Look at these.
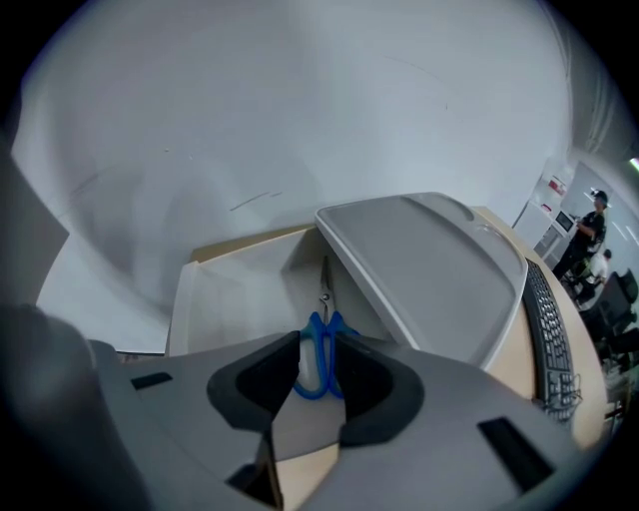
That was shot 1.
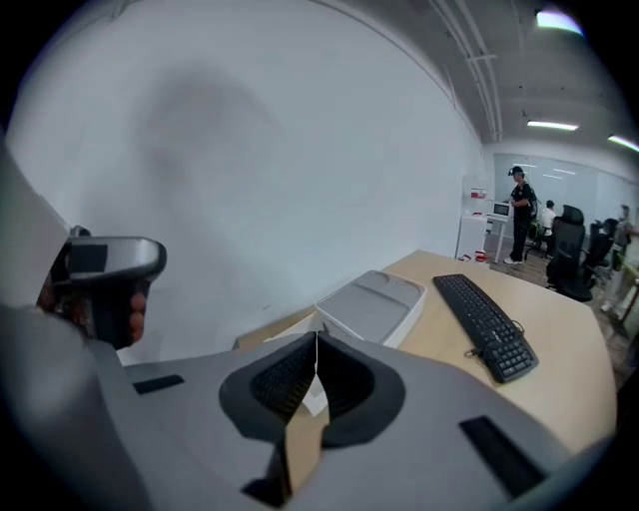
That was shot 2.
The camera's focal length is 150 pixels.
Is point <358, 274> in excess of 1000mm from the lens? No
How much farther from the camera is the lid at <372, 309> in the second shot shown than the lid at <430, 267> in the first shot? 229mm
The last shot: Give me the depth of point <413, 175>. Approx. 638mm
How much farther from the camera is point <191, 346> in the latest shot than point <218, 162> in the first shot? 150mm
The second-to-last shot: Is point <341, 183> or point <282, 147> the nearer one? Point <282, 147>
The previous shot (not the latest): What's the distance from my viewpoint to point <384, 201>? Approx. 186mm
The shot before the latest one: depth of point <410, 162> Approx. 252mm
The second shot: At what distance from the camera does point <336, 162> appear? Approx. 419mm
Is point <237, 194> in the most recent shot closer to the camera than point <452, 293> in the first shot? No
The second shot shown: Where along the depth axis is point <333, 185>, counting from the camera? Approx. 433mm
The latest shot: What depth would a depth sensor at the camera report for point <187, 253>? Approx. 287mm
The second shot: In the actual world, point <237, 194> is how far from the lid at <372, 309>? Approx. 419mm
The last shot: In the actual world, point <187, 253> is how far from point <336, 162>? Approx. 475mm
